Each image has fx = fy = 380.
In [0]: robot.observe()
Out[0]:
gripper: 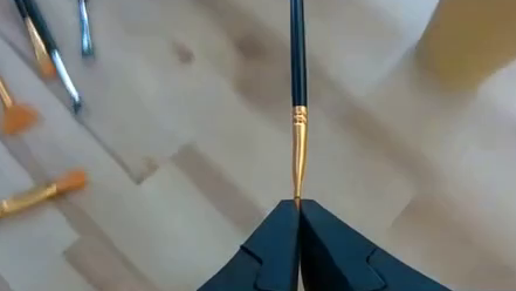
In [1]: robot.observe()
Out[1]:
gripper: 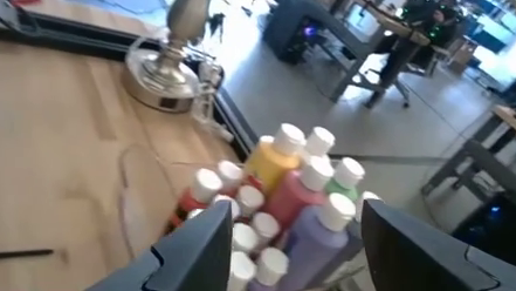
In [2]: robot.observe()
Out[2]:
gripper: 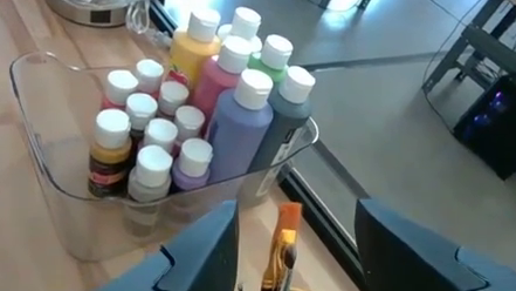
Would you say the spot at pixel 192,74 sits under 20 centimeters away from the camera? No
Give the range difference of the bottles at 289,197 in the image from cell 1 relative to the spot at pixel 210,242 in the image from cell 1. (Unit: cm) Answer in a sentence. That's about 29.5 centimeters.
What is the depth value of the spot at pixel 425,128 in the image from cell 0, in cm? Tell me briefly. Close to 26.0 centimeters.
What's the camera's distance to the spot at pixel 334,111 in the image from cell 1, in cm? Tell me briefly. 330.1 centimeters.
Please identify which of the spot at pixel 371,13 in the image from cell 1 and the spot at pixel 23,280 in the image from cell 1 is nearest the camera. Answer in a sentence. The spot at pixel 23,280 in the image from cell 1 is closer to the camera.
